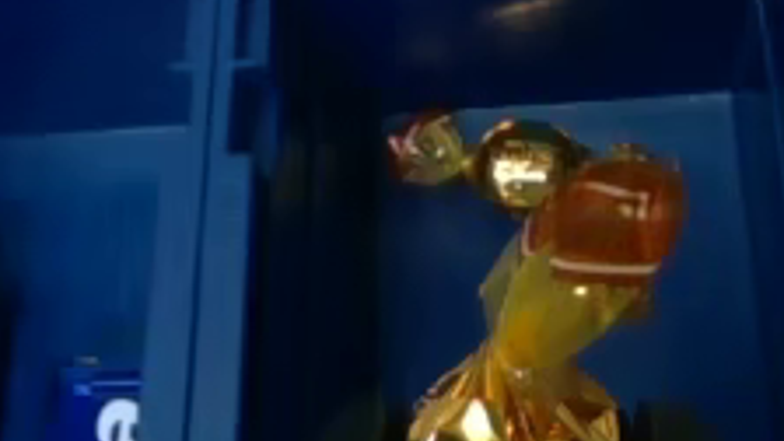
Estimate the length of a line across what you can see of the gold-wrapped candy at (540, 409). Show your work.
True size ≈ 1.4 cm
Opposite edges: (431, 391), (617, 423)
Size in the image = sqrt((617 - 431)^2 + (423 - 391)^2) = 189 px
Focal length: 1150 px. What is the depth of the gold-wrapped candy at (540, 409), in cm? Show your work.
Distance = focal length * true size / size in the image = 1150 * 1.4 / 189 = 8.5 cm
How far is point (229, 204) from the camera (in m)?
0.169
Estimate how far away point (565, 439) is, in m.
0.086
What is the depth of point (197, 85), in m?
0.178
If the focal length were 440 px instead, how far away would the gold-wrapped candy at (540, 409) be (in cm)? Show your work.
Distance = focal length * true size / size in the image = 440 * 1.4 / 189 = 3.3 cm
